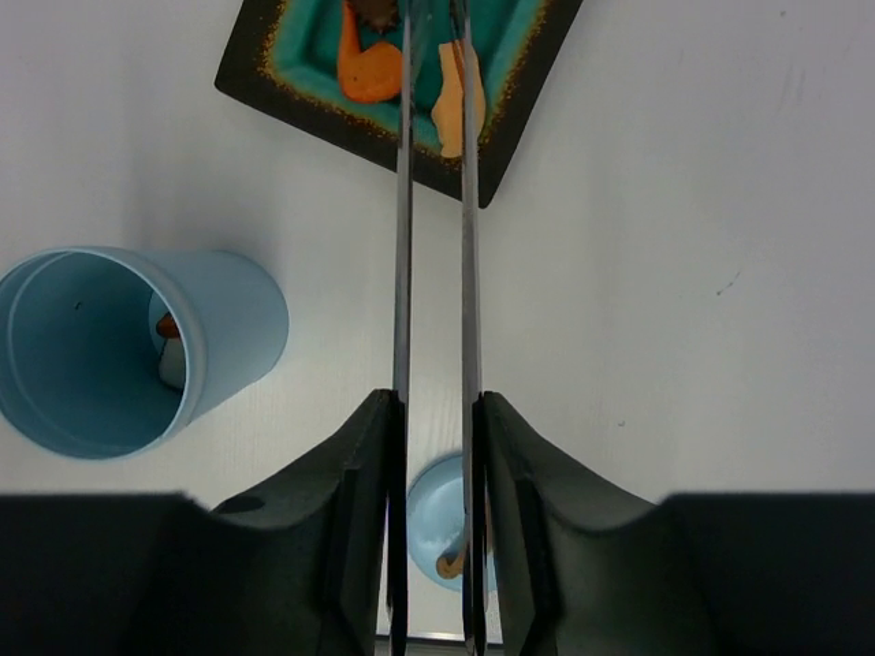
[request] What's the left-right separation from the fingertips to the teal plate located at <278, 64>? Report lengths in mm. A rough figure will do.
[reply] Left 110 millimetres.
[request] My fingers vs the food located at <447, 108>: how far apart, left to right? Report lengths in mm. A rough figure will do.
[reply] Right 6 millimetres.
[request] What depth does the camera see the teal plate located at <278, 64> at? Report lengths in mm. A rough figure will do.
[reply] 364 millimetres.
